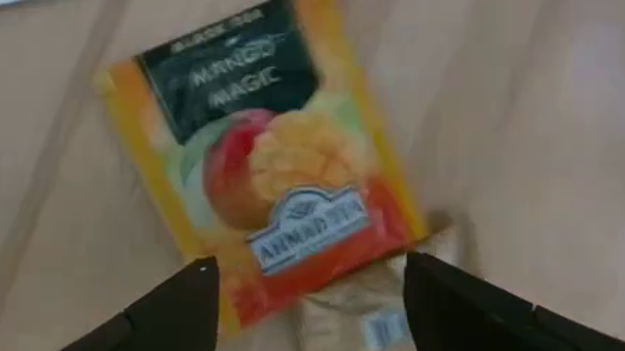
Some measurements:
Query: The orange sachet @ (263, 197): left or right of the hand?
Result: left
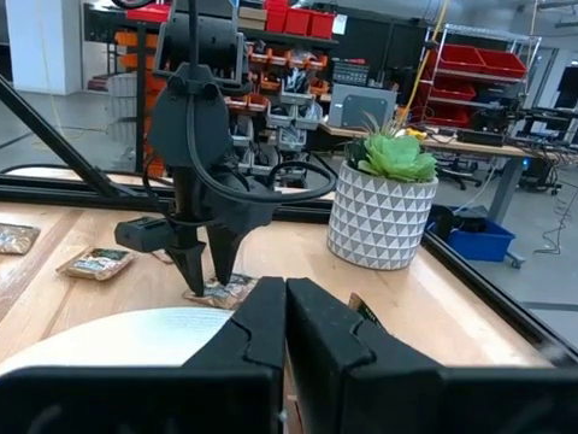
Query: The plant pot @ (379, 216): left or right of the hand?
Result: right
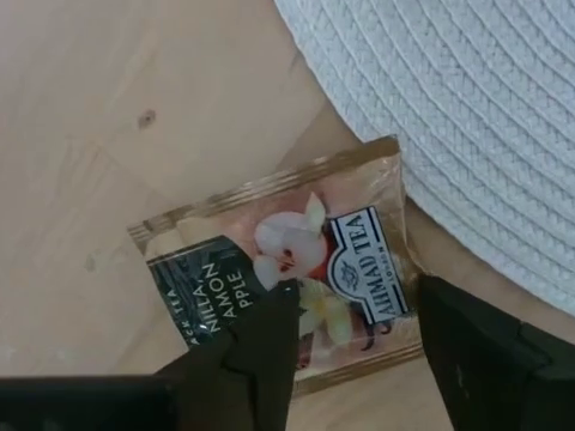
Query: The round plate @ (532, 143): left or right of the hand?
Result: right
